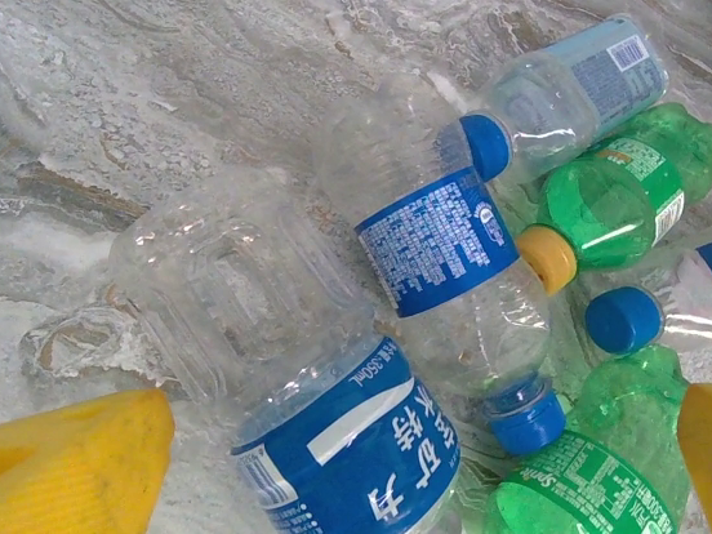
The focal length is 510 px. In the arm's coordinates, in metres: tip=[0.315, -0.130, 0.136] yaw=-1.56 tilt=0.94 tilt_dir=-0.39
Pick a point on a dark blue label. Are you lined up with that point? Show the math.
Dark blue label: pixel (366, 457)
Where the gripper would land if lowered straight down: (324, 420)
Error right in the image ≈ 0.013 m
Error up in the image ≈ -0.009 m
Image right, in the arm's axes = (cos(yaw), sin(yaw)) = (cos(-1.56), sin(-1.56)) = (0.011, -1.000)
Image up, in the arm's axes = (-sin(yaw), cos(yaw)) = (1.000, 0.011)
Move = error right × image right + error up × image up = 0.013 × (0.011, -1.000) + (-0.009) × (1.000, 0.011) = (-0.009, -0.013) m
New position = tip + move = (0.315, -0.130) + (-0.009, -0.013) = (0.306, -0.143) m
Distance to move = √((-0.009)² + (-0.013)²) = 0.016 m
Lined up (within 0.02 m)? 0.016 < 0.02, so yes
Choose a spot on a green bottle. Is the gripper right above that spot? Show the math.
Green bottle: pixel (617, 199)
Where the gripper would land if lowered straight down: (324, 420)
Error right in the image ≈ 0.134 m
Error up in the image ≈ 0.098 m
Image right, in the arm's axes = (cos(yaw), sin(yaw)) = (cos(-1.56), sin(-1.56)) = (0.011, -1.000)
Image up, in the arm's axes = (-sin(yaw), cos(yaw)) = (1.000, 0.011)
Move = error right × image right + error up × image up = 0.134 × (0.011, -1.000) + 0.098 × (1.000, 0.011) = (0.099, -0.133) m
New position = tip + move = (0.315, -0.130) + (0.099, -0.133) = (0.414, -0.263) m
Distance to move = √(0.099² + (-0.133)²) = 0.166 m
Lined up (within 0.02 m)? 0.166 ≥ 0.02, so no
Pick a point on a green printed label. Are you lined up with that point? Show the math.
Green printed label: pixel (654, 172)
Where the gripper would land if lowered straight down: (324, 420)
Error right in the image ≈ 0.155 m
Error up in the image ≈ 0.113 m
Image right, in the arm's axes = (cos(yaw), sin(yaw)) = (cos(-1.56), sin(-1.56)) = (0.011, -1.000)
Image up, in the arm's axes = (-sin(yaw), cos(yaw)) = (1.000, 0.011)
Move = error right × image right + error up × image up = 0.155 × (0.011, -1.000) + 0.113 × (1.000, 0.011) = (0.115, -0.154) m
New position = tip + move = (0.315, -0.130) + (0.115, -0.154) = (0.430, -0.284) m
Distance to move = √(0.115² + (-0.154)²) = 0.192 m
Lined up (within 0.02 m)? 0.192 ≥ 0.02, so no
